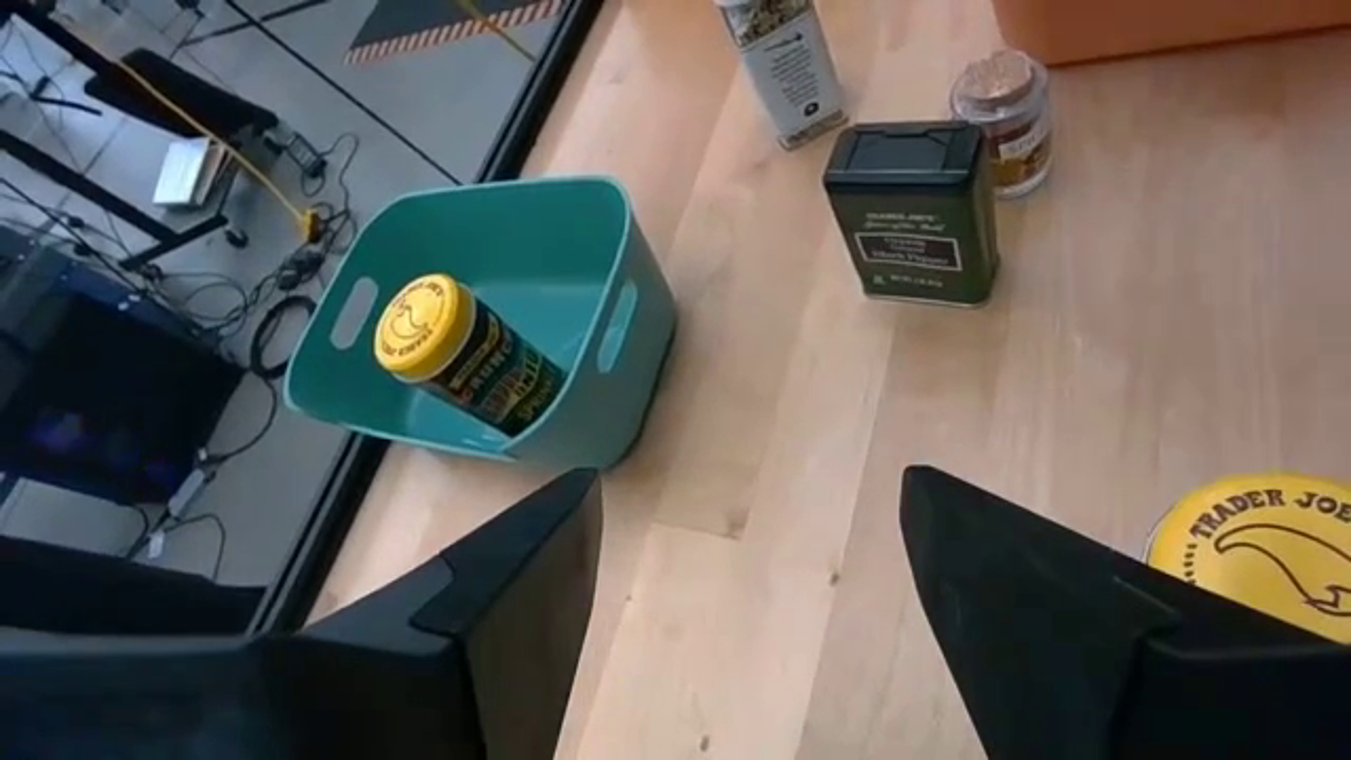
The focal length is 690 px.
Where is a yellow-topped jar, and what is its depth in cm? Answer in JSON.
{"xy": [448, 347], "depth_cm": 29.1}
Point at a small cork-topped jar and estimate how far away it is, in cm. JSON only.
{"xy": [1001, 93], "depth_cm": 28.1}
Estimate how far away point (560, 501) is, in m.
0.091
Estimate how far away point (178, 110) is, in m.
2.535
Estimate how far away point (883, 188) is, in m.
0.260
